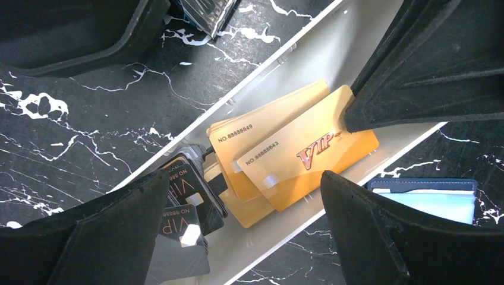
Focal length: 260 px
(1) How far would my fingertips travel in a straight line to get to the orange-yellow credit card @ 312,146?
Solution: 2.2 in
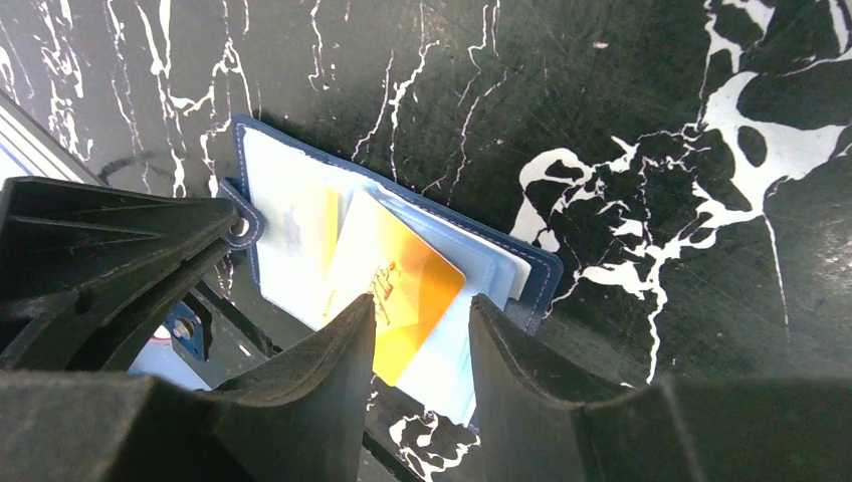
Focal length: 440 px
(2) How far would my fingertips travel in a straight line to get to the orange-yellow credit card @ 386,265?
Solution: 1.2 in
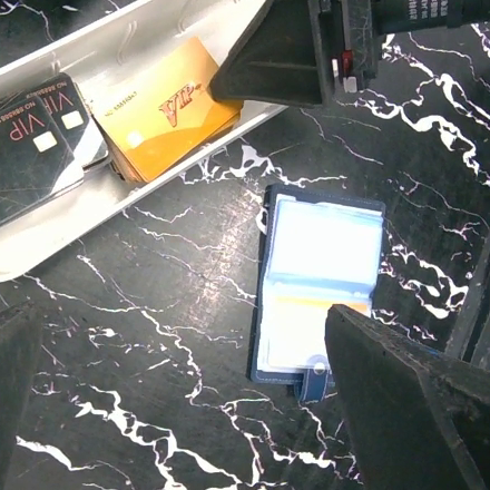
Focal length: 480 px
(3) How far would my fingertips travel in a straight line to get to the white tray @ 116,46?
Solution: 9.2 in
